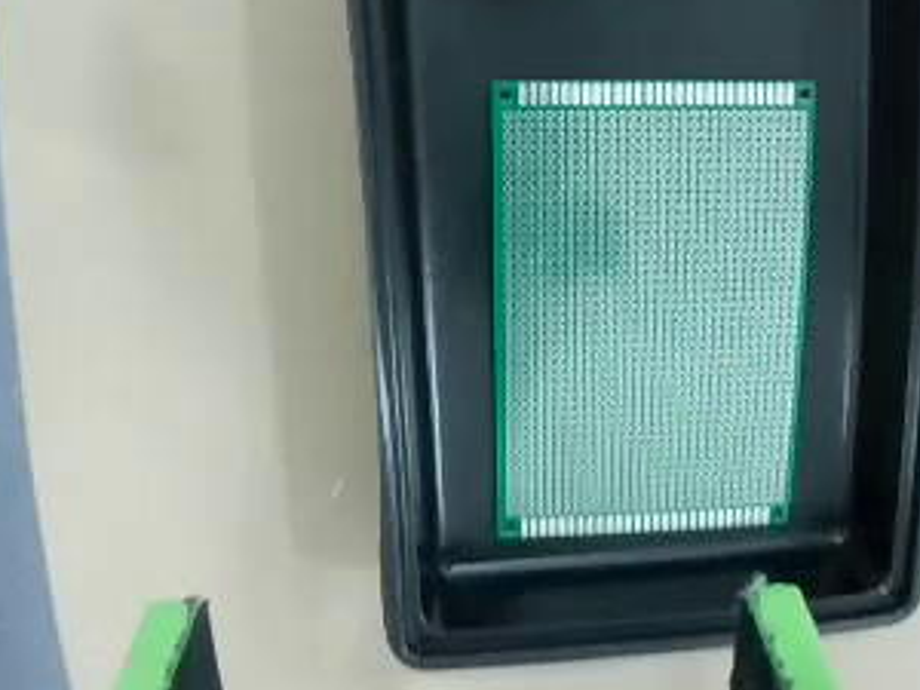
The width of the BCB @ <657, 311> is 7.9 cm.
